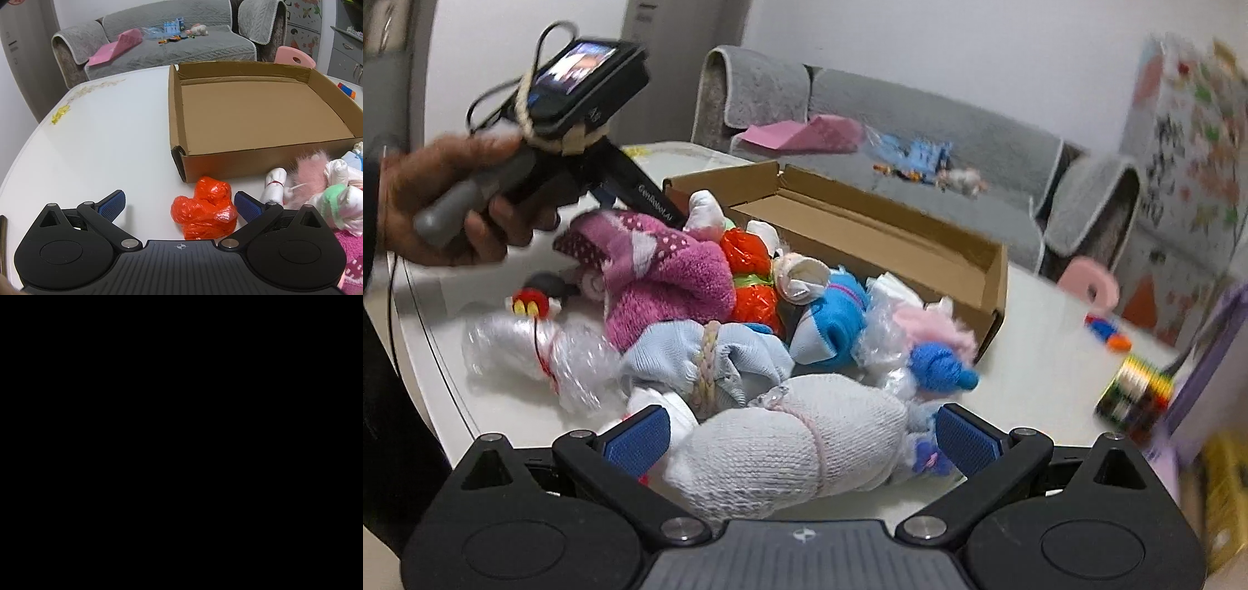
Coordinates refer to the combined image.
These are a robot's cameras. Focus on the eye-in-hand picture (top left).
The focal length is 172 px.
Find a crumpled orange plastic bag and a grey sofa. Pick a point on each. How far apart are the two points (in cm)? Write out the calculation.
Crumpled orange plastic bag: at (204, 211), depth ≈ 12.2 cm
Grey sofa: at (170, 45), depth ≈ 94.3 cm
Gap in the image plane ≈ 75.5 cm
Depth gap = 94.3 - 12.2 = 82.1 cm
Distance = √(gap in the image plane² + depth gap²) = √(75.5² + 82.1²) = 111.5 cm
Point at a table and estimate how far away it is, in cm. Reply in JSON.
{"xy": [102, 147], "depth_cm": 23.5}
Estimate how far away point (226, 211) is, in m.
0.117
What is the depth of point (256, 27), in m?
0.767
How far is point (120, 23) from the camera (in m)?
1.137
